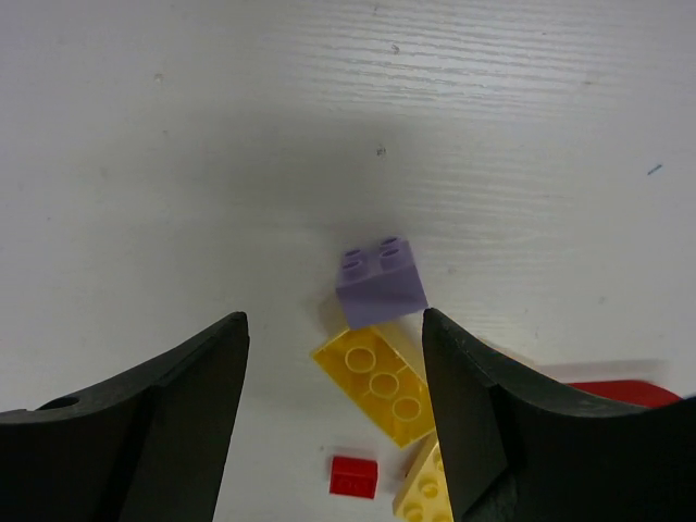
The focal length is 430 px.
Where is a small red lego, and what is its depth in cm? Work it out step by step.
Pixel: (353, 475)
Endpoints: (330, 474), (377, 480)
Span in pixels = √((377 − 330)² + (480 − 474)²) = 47 px
Real span ≈ 2.4 cm
Distance from the camera = focal length × real span ÷ span in pixels = 430 × 2.4 ÷ 47 = 22.0 cm
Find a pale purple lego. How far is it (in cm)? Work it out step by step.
Pixel: (377, 283)
Endpoints: (337, 295), (417, 270)
Span in pixels = √((417 − 337)² + (295 − 270)²) = 84 px
Real span ≈ 3.2 cm
Distance from the camera = focal length × real span ÷ span in pixels = 430 × 3.2 ÷ 84 = 16.4 cm
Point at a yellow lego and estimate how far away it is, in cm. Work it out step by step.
Pixel: (375, 364)
Endpoints: (358, 405), (416, 350)
Span in pixels = √((416 − 358)² + (405 − 350)²) = 80 px
Real span ≈ 3.5 cm
Distance from the camera = focal length × real span ÷ span in pixels = 430 × 3.5 ÷ 80 = 18.8 cm
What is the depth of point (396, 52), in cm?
16.3
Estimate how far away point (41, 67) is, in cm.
17.1
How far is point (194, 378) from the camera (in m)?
0.098
